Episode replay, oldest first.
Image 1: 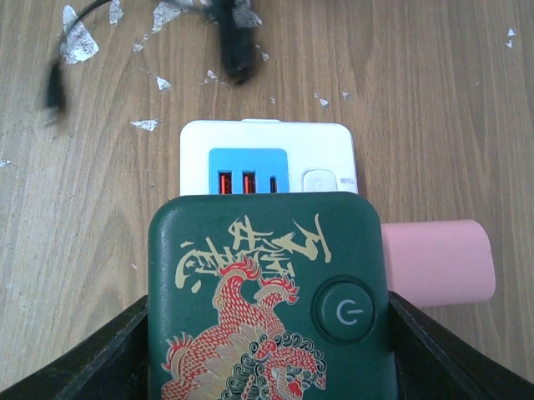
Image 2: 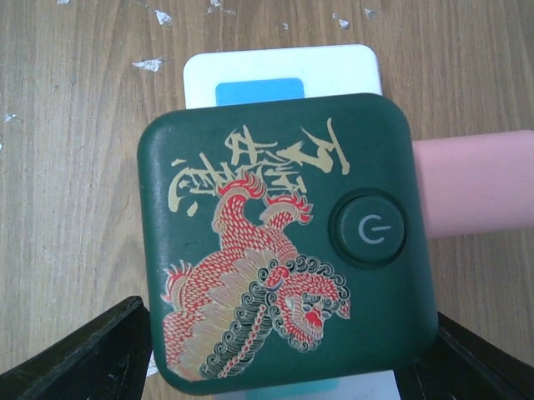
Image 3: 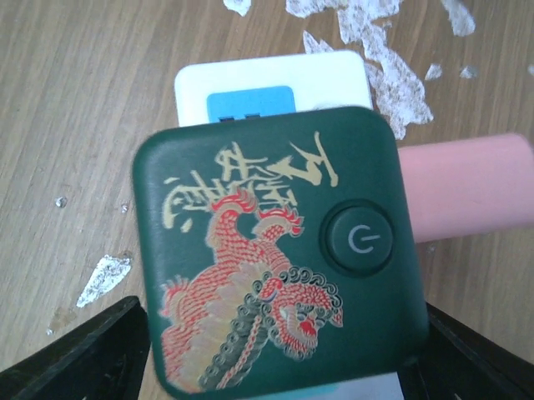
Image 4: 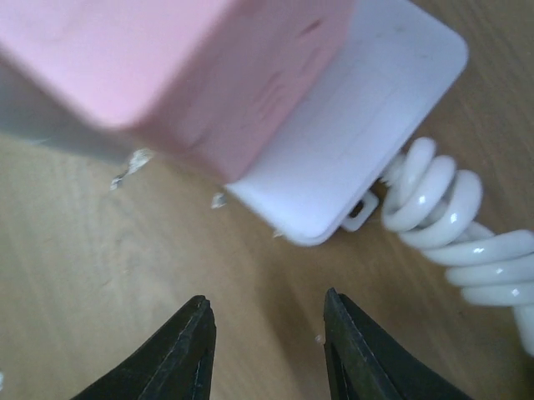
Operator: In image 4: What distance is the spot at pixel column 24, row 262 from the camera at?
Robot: 13.0cm
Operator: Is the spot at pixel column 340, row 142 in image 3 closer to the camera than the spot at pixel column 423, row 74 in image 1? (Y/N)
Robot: Y
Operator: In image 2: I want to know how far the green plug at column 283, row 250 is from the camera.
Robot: 5.9cm
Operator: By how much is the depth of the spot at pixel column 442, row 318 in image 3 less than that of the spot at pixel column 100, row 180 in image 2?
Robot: 7.4cm
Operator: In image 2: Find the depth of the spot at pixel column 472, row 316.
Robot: 15.5cm
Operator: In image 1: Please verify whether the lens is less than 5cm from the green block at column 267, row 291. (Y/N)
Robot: N
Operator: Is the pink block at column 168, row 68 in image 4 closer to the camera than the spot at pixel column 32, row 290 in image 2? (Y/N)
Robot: Y
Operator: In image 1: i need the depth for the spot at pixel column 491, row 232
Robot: 18.7cm
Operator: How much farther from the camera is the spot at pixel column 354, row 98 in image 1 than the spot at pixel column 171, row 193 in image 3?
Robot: 12.7cm
